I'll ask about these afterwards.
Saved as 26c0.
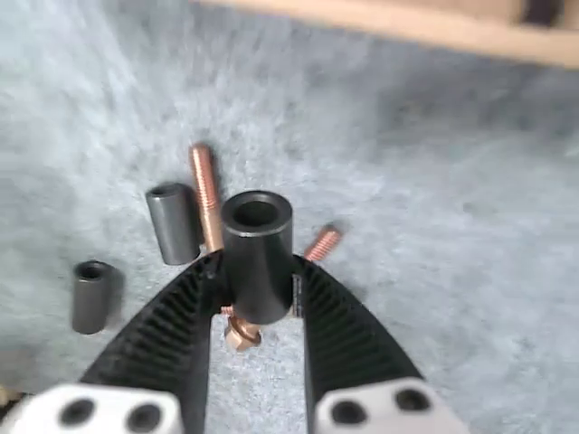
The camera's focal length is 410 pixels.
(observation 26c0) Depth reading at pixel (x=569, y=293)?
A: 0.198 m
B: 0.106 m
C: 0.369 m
A: 0.198 m
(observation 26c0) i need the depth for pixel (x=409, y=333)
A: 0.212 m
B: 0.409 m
A: 0.212 m
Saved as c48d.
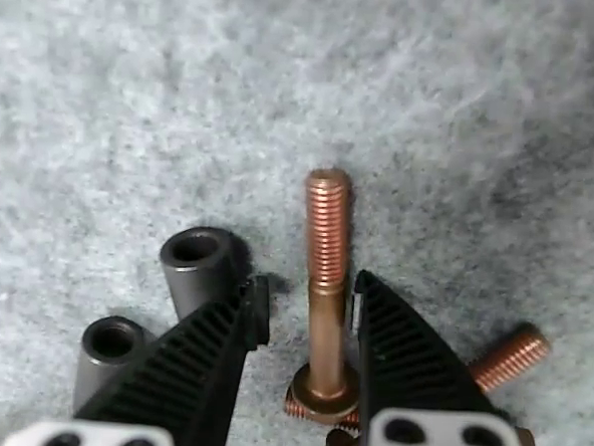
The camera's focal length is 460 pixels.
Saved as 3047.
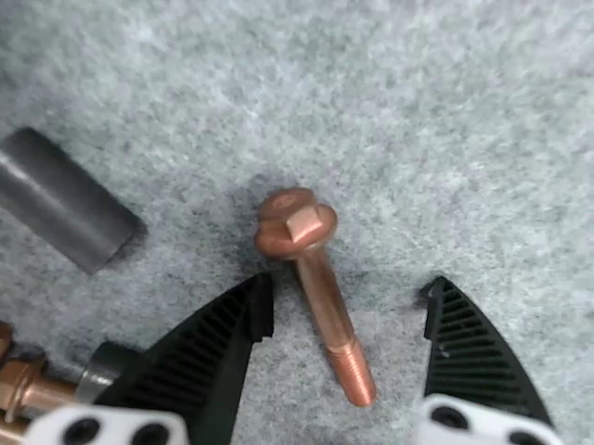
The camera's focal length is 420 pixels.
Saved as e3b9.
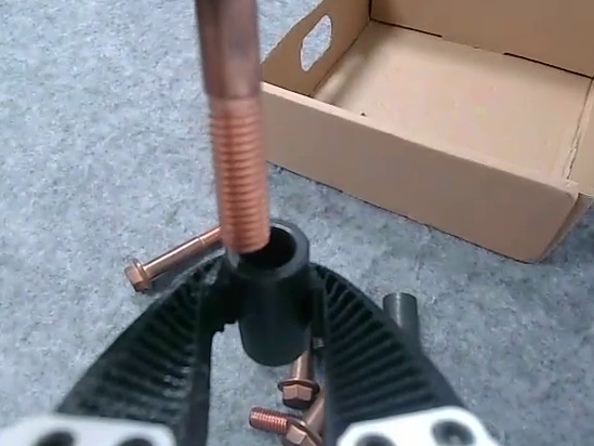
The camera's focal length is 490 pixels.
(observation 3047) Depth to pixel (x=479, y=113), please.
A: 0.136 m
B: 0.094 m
B: 0.094 m
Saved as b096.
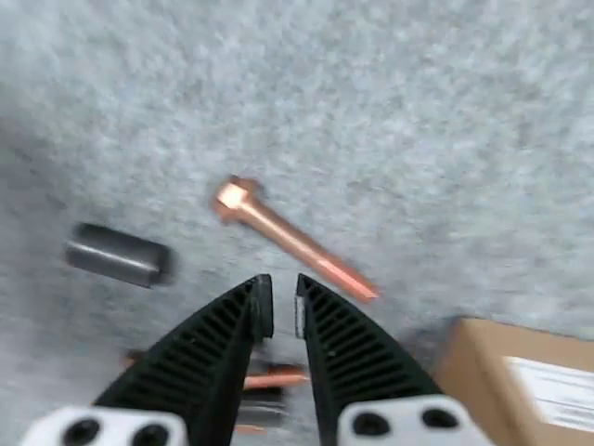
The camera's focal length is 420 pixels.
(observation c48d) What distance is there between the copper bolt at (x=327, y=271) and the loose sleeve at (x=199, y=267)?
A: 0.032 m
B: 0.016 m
A: 0.032 m
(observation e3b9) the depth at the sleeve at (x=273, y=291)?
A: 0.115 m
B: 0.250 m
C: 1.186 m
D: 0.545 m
A: 0.115 m
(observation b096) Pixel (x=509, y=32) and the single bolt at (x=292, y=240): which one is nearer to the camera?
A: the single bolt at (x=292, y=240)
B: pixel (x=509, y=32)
B: pixel (x=509, y=32)
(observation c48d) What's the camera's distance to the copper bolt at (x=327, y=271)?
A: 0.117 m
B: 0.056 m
A: 0.117 m
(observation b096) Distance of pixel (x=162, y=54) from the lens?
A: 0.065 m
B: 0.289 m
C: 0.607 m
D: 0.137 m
D: 0.137 m
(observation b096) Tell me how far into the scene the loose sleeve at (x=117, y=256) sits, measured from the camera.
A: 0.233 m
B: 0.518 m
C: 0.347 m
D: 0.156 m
D: 0.156 m
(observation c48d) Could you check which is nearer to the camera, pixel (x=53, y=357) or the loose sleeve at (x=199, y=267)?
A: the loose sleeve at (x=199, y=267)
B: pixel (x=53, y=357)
A: the loose sleeve at (x=199, y=267)
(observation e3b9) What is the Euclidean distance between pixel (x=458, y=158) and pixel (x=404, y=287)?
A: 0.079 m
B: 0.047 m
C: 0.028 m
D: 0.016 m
A: 0.079 m
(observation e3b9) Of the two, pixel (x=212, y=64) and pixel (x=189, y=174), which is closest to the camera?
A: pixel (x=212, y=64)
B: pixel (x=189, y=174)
A: pixel (x=212, y=64)
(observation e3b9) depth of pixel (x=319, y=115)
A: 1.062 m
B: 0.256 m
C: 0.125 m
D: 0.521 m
B: 0.256 m
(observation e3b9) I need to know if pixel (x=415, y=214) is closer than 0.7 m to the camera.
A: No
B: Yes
B: Yes
